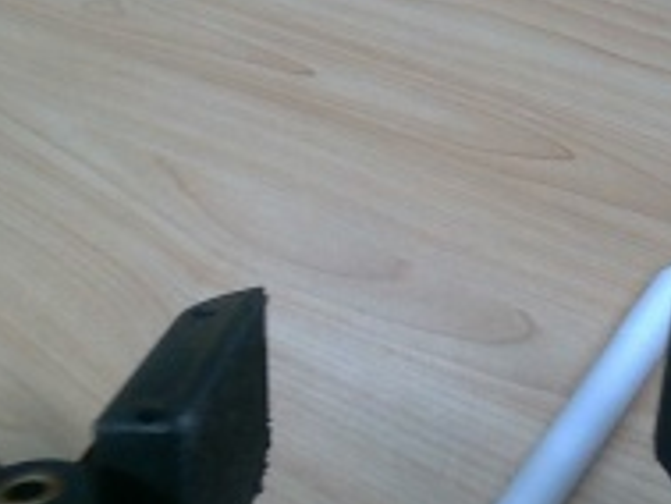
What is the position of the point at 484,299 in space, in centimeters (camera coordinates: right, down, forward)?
(4.2, 1.4, 21.4)

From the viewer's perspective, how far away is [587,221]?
0.22m

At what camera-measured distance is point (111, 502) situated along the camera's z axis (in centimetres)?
7.2

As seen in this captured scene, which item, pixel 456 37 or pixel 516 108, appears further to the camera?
pixel 456 37

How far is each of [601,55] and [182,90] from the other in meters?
0.15

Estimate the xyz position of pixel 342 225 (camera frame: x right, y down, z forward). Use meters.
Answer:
(0.003, -0.008, 0.239)

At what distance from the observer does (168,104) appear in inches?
11.22

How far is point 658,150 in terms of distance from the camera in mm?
236

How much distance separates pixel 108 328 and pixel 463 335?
4.06 inches

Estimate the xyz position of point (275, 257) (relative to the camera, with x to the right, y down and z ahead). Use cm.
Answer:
(-1.8, 0.2, 23.5)

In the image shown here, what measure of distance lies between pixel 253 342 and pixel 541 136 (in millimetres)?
178

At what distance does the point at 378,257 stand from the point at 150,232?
74 millimetres

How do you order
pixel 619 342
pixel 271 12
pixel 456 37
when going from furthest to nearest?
pixel 271 12
pixel 456 37
pixel 619 342

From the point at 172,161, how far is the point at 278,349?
8.6 centimetres

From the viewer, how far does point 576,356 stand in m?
0.20

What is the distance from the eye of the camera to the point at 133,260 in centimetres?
24.3

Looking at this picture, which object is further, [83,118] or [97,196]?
[83,118]

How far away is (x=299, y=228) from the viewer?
0.24 meters

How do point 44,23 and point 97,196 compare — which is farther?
point 44,23

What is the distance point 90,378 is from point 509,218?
0.13 metres

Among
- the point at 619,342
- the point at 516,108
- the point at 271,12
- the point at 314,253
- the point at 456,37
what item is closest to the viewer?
the point at 619,342

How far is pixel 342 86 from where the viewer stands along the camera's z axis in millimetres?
276

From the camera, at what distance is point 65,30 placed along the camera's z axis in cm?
32.2
